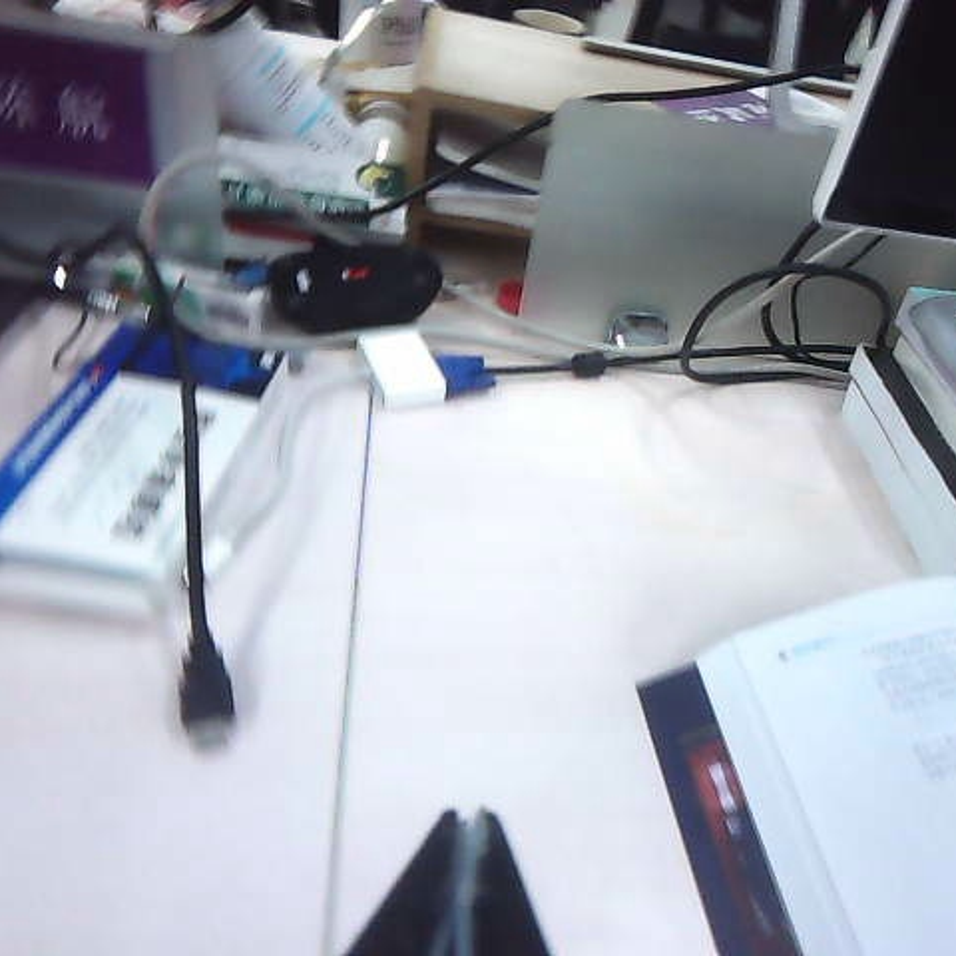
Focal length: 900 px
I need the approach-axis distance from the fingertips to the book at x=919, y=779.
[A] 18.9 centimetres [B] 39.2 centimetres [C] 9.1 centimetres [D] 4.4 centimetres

[A] 18.9 centimetres

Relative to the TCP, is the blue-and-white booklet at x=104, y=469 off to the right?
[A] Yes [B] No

[B] No

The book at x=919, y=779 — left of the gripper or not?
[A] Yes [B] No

[B] No

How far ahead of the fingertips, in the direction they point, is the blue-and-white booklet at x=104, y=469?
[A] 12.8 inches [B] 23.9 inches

[A] 12.8 inches

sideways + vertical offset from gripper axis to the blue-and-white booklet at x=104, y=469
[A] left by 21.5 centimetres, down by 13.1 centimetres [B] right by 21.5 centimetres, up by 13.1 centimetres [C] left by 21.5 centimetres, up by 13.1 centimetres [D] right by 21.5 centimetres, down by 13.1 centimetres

[A] left by 21.5 centimetres, down by 13.1 centimetres

